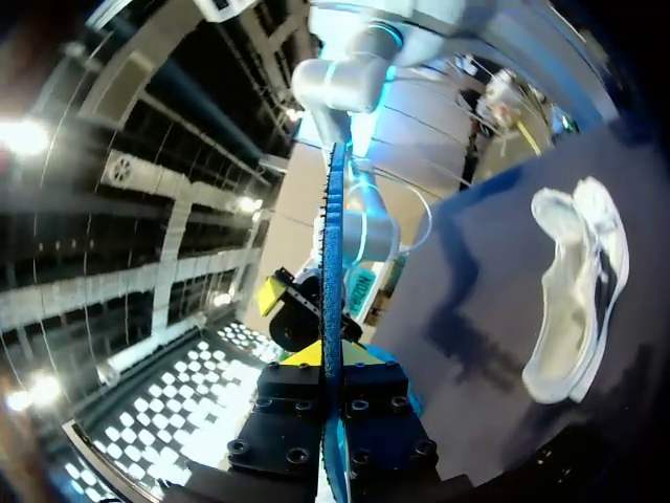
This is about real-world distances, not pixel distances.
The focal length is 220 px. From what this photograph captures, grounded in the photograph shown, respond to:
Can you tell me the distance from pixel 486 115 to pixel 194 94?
472.7 centimetres

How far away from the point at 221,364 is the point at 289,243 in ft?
18.173

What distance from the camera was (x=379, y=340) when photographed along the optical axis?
0.953m

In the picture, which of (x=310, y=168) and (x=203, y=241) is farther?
(x=203, y=241)

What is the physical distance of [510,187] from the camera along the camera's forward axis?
39.5 cm

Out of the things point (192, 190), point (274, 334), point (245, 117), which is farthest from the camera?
point (245, 117)

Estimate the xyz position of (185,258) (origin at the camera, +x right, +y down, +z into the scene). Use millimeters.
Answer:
(-3623, 37, 4584)

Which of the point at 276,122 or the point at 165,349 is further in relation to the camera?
the point at 276,122

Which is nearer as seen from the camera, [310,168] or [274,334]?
[274,334]

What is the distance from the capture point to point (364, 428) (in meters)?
0.056

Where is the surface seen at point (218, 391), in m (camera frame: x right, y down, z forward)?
(-3.394, 3.974, 5.012)

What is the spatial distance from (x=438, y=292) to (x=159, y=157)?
4.779 meters

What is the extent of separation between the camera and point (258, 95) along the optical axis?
434.7cm

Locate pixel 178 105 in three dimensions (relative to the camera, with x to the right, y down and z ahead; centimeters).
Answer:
(-308.0, -301.5, 279.9)

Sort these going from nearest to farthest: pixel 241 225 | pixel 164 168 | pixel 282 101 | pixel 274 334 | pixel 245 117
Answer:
pixel 274 334 < pixel 164 168 < pixel 245 117 < pixel 282 101 < pixel 241 225

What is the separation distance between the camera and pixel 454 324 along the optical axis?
0.470 m

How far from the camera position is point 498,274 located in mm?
375

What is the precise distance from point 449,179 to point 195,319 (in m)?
7.297

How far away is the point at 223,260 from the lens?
6018 millimetres

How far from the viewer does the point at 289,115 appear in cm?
588.2

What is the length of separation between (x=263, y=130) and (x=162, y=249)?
4.099m

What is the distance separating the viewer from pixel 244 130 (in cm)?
462.4

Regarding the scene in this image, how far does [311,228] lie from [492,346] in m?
2.184
